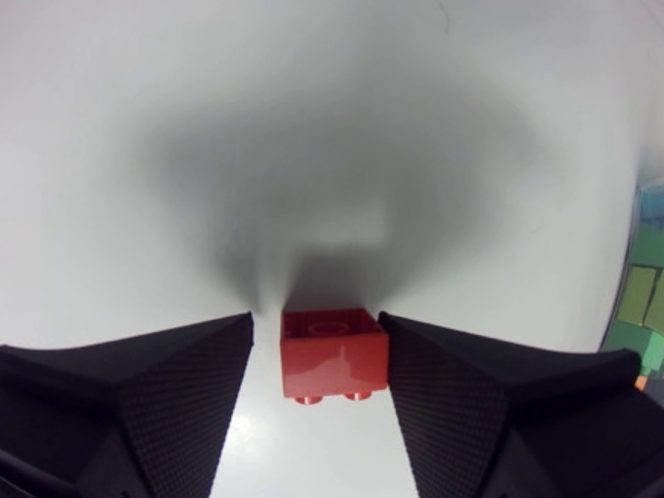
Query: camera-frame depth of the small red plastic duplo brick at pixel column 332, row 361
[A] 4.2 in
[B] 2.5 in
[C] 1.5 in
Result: A
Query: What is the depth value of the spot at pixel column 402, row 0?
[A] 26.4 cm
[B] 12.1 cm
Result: B
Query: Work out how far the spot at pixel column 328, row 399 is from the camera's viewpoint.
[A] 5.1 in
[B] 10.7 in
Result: A
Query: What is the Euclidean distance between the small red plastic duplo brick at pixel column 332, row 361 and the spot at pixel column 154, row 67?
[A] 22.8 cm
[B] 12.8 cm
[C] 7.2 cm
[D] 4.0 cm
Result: B
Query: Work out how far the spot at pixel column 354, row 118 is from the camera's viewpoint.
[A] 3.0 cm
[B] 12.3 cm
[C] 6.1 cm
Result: B
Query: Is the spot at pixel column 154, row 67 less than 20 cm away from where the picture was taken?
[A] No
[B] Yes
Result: B
